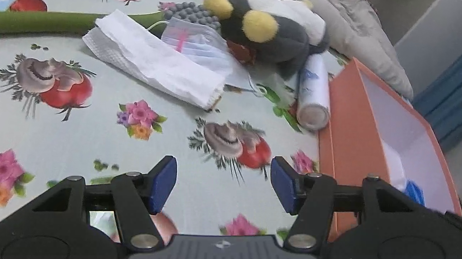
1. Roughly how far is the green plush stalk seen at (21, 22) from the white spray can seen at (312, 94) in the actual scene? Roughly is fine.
18 inches
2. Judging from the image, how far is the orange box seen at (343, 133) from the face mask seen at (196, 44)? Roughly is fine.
11 inches
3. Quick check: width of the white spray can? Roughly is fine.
2 inches
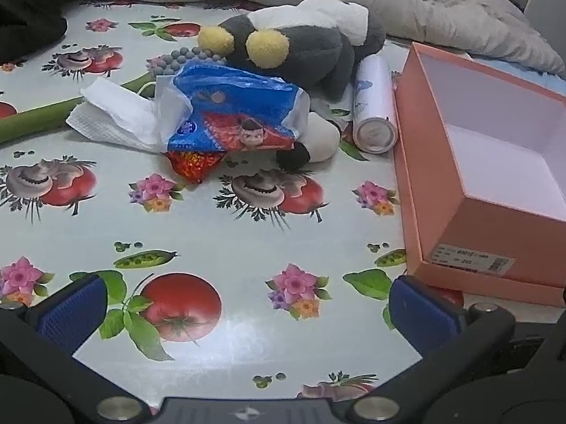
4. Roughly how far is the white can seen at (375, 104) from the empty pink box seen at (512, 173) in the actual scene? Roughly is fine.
10 inches
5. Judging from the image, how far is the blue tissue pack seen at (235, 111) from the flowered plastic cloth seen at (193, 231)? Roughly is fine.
5 inches
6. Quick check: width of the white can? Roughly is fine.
2 inches
